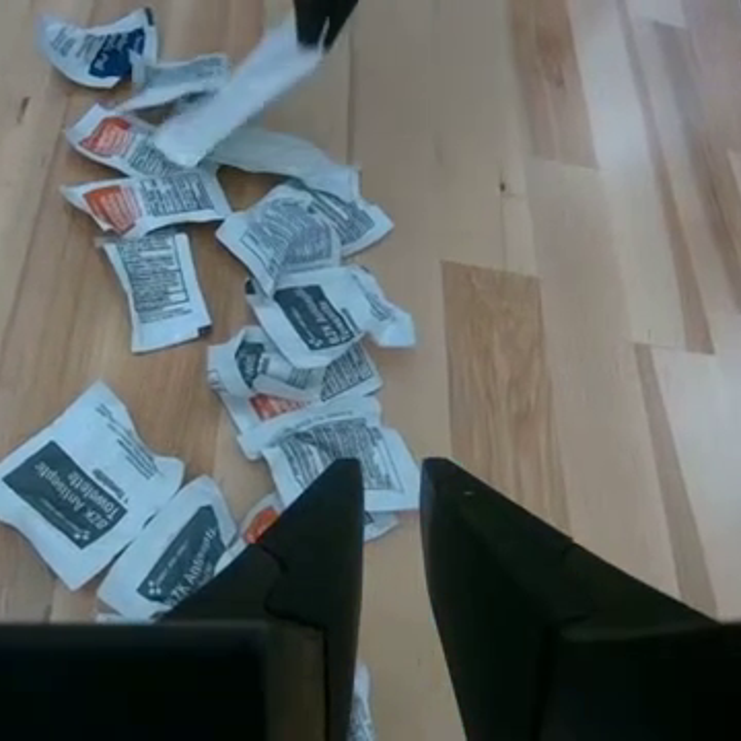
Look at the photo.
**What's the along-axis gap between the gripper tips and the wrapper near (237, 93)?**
about 7.8 in

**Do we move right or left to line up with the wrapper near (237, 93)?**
left

